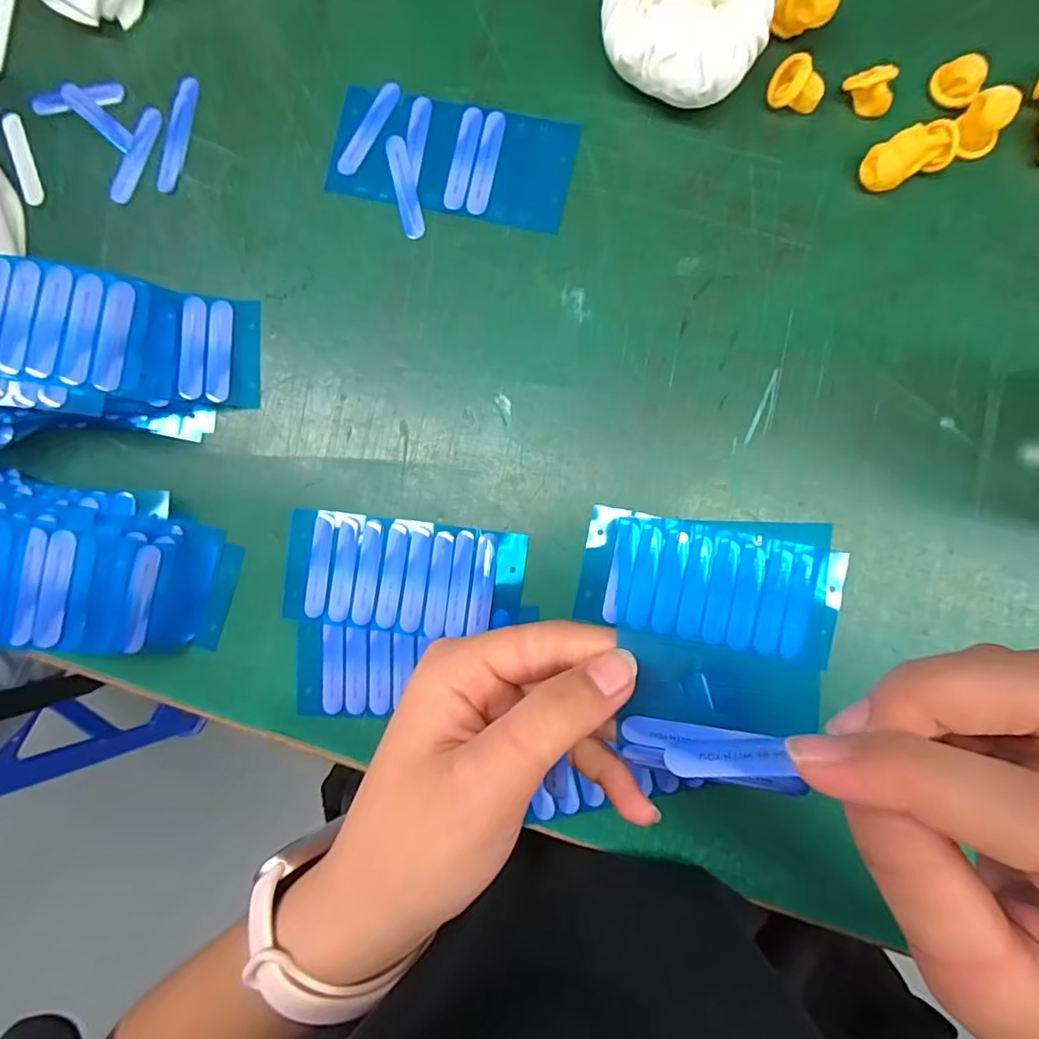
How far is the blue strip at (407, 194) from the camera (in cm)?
26.9
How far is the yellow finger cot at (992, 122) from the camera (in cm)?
23.9
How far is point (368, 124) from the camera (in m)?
0.270
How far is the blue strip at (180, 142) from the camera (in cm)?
28.0
